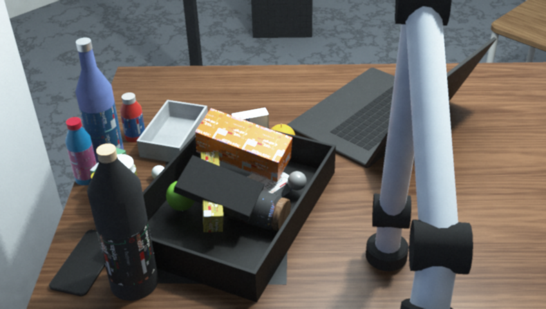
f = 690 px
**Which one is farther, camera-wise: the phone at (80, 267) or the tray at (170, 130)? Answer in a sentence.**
Comparing the phone at (80, 267) with the tray at (170, 130), the object at greater depth is the tray.

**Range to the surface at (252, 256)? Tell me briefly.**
The depth of the surface at (252, 256) is 1.33 m.

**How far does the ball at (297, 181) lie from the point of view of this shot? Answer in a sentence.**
The range from the camera to the ball at (297, 181) is 1.43 m.

